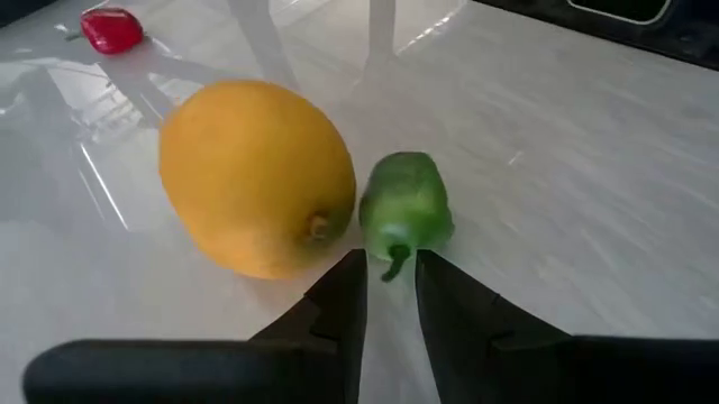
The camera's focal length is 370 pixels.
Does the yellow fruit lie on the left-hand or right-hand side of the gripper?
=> left
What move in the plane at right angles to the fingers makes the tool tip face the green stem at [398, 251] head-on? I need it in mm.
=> right 1 millimeter, up 6 millimeters
